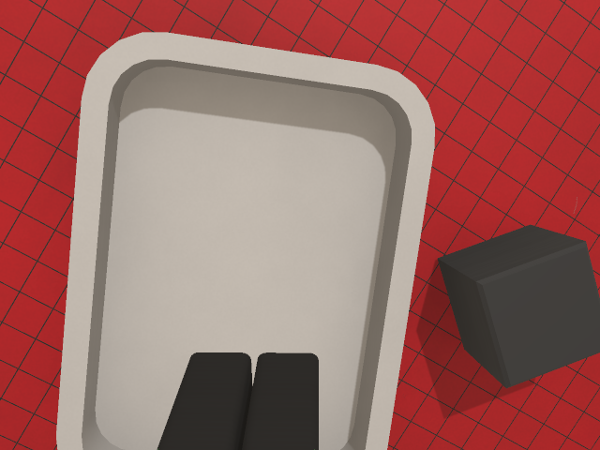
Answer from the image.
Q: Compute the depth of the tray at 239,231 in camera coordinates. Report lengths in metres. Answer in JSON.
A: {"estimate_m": 0.184}
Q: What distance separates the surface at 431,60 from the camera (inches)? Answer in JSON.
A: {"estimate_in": 7.3}
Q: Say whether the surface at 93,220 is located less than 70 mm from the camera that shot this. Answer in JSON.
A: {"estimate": false}
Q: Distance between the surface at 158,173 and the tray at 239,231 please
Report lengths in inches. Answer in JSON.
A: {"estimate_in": 1.2}
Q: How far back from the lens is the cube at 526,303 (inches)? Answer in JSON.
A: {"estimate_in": 6.5}
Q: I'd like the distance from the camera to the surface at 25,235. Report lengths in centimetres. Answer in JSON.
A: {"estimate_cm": 18.0}
